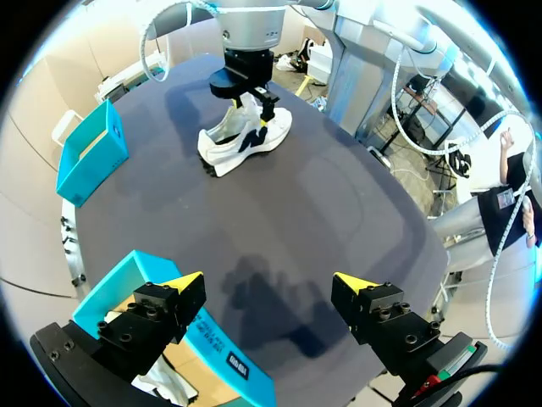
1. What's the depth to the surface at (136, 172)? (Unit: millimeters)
It's 440mm away.
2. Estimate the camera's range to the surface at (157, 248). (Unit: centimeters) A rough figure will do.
Around 36cm.
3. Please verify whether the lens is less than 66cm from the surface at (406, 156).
no
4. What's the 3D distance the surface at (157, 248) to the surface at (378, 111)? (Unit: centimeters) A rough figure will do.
I'd say 105cm.
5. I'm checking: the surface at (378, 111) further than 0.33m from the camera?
yes
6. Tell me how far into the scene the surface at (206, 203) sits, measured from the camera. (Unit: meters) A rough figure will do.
Around 0.41m.
